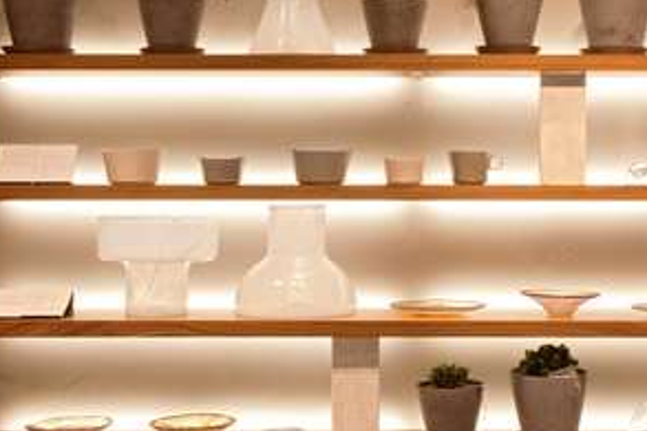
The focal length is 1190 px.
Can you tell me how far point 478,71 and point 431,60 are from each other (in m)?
0.12

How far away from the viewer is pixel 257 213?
305 cm

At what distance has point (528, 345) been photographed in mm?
3003

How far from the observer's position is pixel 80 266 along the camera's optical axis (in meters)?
3.08

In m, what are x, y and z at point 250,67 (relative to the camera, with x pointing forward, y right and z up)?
(2.76, -0.17, 0.34)

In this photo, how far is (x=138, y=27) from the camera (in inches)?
121

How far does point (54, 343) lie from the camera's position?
3.08m

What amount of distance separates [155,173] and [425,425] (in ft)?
2.88

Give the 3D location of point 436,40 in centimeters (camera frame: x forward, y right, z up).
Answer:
(300, 29, 44)

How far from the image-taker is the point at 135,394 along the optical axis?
3078 mm

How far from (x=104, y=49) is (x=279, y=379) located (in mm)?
948

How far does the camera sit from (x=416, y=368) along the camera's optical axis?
3.01 meters

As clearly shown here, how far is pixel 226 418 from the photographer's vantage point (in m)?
2.91

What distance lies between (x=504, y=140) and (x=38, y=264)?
1222 mm

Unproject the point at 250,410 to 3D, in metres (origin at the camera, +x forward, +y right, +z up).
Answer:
(3.06, -0.18, -0.49)

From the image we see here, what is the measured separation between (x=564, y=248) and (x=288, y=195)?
0.73 m

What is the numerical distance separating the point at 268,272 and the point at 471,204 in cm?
56

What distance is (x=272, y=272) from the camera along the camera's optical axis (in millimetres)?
2818
